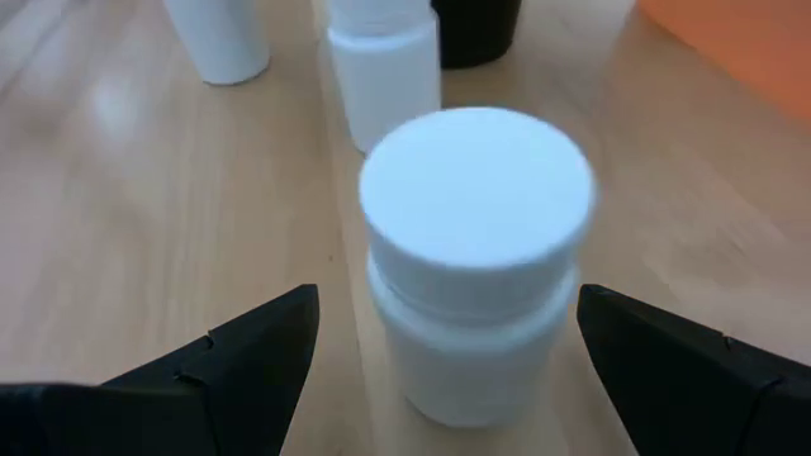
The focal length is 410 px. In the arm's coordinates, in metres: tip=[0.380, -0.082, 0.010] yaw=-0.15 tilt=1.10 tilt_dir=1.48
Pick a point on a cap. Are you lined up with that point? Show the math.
Cap: at (479, 188)
Spot straight below the gripper: (448, 300)
Offset right in the image ≈ 0.006 m
Offset up in the image ≈ -0.014 m, ignoring height (the point only appears above the landing spot because of the viewpoint)
Image right, in the arm's axes = (cos(yaw), sin(yaw)) = (cos(-0.15), sin(-0.15)) = (0.989, -0.149)
Image up, in the arm's axes = (-sin(yaw), cos(yaw)) = (0.149, 0.989)
Move = offset right · image right + offset up · image up = 0.006 · (0.989, -0.149) + (-0.014) · (0.149, 0.989) = (0.004, -0.015) m
New position = tip + move = (0.380, -0.082) + (0.004, -0.015) = (0.384, -0.097) m
Distance to move = √(0.004² + (-0.015)²) = 0.016 m
Lined up (within 0.02 m)? 0.016 < 0.02, so yes
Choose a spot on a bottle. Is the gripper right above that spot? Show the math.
Bottle: at (382, 32)
Spot straight below the gripper: (448, 300)
Offset right in the image ≈ -0.015 m
Offset up in the image ≈ 0.079 m
Image right, in the arm's axes = (cos(yaw), sin(yaw)) = (cos(-0.15), sin(-0.15)) = (0.989, -0.149)
Image up, in the arm's axes = (-sin(yaw), cos(yaw)) = (0.149, 0.989)
Move = offset right · image right + offset up · image up = -0.015 · (0.989, -0.149) + 0.079 · (0.149, 0.989) = (-0.003, 0.080) m
New position = tip + move = (0.380, -0.082) + (-0.003, 0.080) = (0.377, -0.002) m
Distance to move = √((-0.003)² + 0.080²) = 0.080 m
Lined up (within 0.02 m)? 0.080 ≥ 0.02, so no
